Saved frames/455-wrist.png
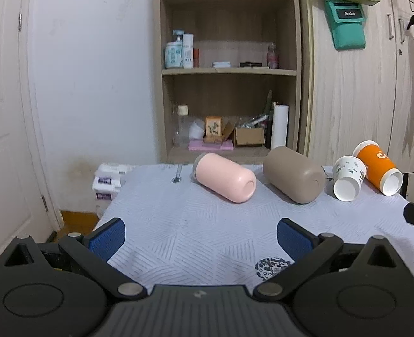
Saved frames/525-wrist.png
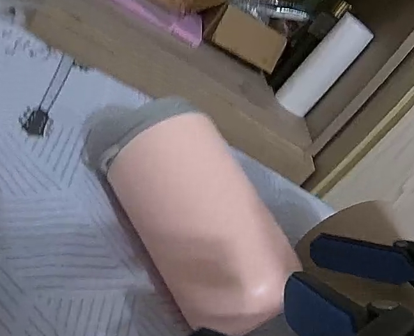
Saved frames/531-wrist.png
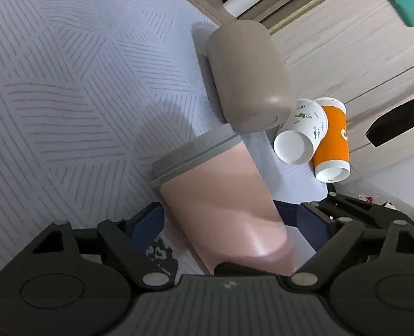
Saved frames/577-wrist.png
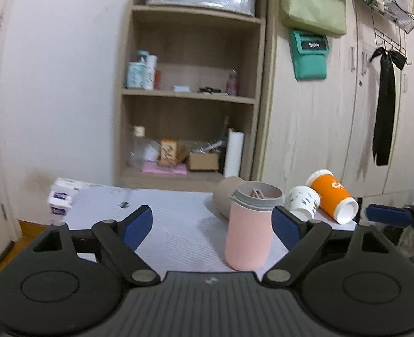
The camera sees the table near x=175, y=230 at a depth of 14 inches.
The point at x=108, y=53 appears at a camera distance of 36 inches.
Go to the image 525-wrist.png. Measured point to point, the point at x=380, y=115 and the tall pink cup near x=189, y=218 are 19 inches apart.
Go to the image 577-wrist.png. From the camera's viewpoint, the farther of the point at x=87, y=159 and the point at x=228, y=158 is the point at x=87, y=159.
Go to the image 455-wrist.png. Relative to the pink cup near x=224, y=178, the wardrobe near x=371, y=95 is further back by 11 inches.
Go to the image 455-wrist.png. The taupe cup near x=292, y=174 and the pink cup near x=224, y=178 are 4 inches apart.
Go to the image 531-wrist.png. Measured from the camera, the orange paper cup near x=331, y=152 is 14 inches away.
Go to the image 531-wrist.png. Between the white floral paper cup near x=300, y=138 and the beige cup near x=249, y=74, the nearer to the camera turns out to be the beige cup.
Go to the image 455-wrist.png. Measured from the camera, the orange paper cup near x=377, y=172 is 16 inches away.
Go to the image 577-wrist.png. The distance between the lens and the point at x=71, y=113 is 38 inches.
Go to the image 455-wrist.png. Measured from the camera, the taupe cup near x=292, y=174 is 14 inches away.
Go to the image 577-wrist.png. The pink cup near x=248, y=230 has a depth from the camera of 10 inches.
